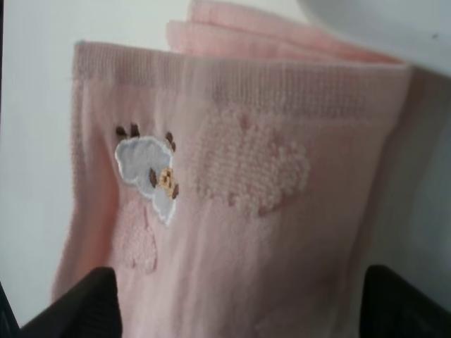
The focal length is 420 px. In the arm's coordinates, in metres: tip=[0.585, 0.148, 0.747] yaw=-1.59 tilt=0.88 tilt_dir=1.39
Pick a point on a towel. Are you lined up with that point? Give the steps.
Towel: at (232, 234)
Where the gripper would land if lowered vertically: (261, 271)
Gap right in the image ≈ -0.010 m
Gap up in the image ≈ 0.009 m
Image right, in the arm's axes = (cos(yaw), sin(yaw)) = (cos(-1.59), sin(-1.59)) = (-0.019, -1.000)
Image up, in the arm's axes = (-sin(yaw), cos(yaw)) = (1.000, -0.019)
Move = gap right · image right + gap up · image up = -0.010 · (-0.019, -1.000) + 0.009 · (1.000, -0.019) = (0.009, 0.010) m
Target = tip + move = (0.585, 0.148) + (0.009, 0.010) = (0.594, 0.158) m
Distance to move = √(0.009² + 0.010²) = 0.013 m
Lined up (within 0.02 m)? 0.013 < 0.02, so yes
